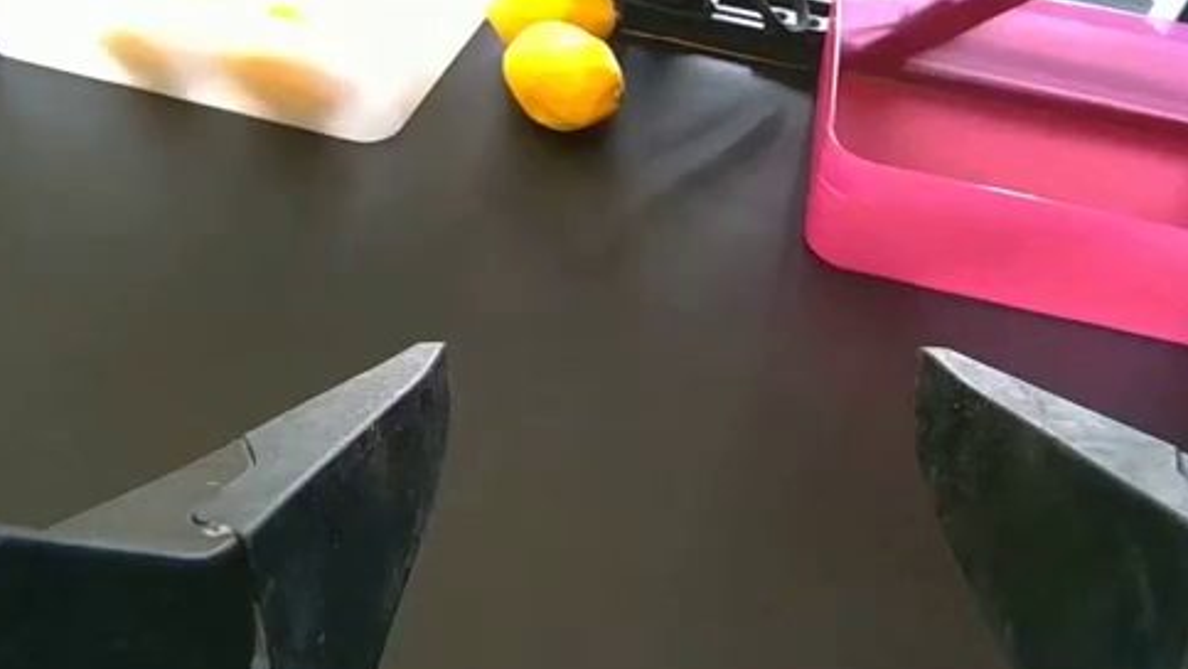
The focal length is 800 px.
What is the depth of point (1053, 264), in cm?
33.1
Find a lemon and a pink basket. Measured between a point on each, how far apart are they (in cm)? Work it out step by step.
Lemon: at (559, 60), depth: about 39.3 cm
Pink basket: at (1105, 168), depth: about 44.2 cm
Offset in the image plane: about 30.6 cm
Depth offset = 44.2 - 39.3 = 4.9 cm
Distance = sqrt(offset in the image plane^2 + depth offset^2) = sqrt(30.6^2 + 4.9^2) = 31.0 cm
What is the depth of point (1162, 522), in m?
0.064
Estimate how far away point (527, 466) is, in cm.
28.2
